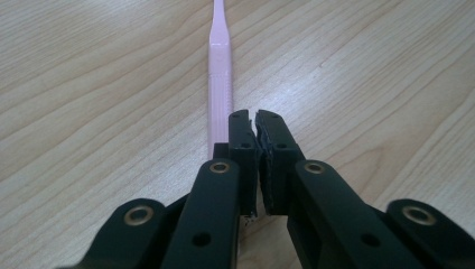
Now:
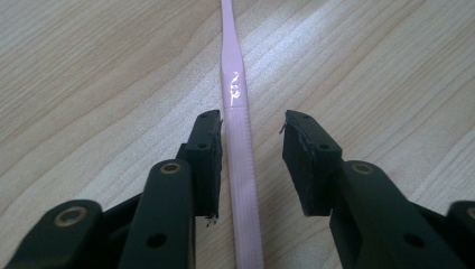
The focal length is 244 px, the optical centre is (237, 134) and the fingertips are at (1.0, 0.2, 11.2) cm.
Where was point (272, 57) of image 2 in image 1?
[258, 40]
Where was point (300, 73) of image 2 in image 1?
[284, 54]
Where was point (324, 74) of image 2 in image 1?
[307, 56]
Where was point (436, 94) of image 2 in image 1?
[416, 78]
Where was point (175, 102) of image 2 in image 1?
[163, 72]
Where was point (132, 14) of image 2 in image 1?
[133, 3]
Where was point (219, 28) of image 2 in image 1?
[210, 16]
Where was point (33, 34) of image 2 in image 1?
[42, 12]
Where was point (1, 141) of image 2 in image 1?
out of view
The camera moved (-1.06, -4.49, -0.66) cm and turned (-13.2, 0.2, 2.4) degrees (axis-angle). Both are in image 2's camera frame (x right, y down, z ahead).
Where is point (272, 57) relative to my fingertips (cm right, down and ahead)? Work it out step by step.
Same point in image 1: (258, 40)
Lens distortion: small
Without the rotation = (258, 40) rotated by (13.2, -0.2, -2.4) degrees = (254, -33)
Disparity in y = -33 - 57 = -90 px
Pixels from centre = -33 - 134 = -167 px
Depth = (focal length · move down - pixels from centre · move ahead) / disparity = (244 · (-4.49) - (-167) · (-0.66)) / (-90) = (-1095.56 - 110.22) / (-90) = -1205.78 / (-90) = 13.4 cm
Right of the camera = (x - centre x) · depth / focal length = (272 - 237) · 13.4 / 244 = 1.9 cm
Down from the camera = (y - centre y) · depth / focal length = (57 - 134) · 13.4 / 244 = -4.2 cm
Offset = (right, down, depth) - fingertips = (1.9, -4.2, 13.4) - (1.0, 0.2, 11.2) = (0.9, -4.4, 2.2) cm
If I closed now, would that point be between the fingertips? no
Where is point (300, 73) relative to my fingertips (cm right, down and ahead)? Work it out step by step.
Same point in image 1: (284, 54)
Lens distortion: small
Without the rotation = (284, 54) rotated by (13.2, -0.2, -2.4) degrees = (283, -17)
Disparity in y = -17 - 73 = -90 px
Pixels from centre = -17 - 134 = -151 px
Depth = (focal length · move down - pixels from centre · move ahead) / disparity = (244 · (-4.49) - (-151) · (-0.66)) / (-90) = (-1095.56 - 99.66) / (-90) = -1195.22 / (-90) = 13.3 cm
Right of the camera = (x - centre x) · depth / focal length = (300 - 237) · 13.3 / 244 = 3.4 cm
Down from the camera = (y - centre y) · depth / focal length = (73 - 134) · 13.3 / 244 = -3.3 cm
Offset = (right, down, depth) - fingertips = (3.4, -3.3, 13.3) - (1.0, 0.2, 11.2) = (2.4, -3.5, 2.1) cm
If I closed now, would that point be between the fingertips? no
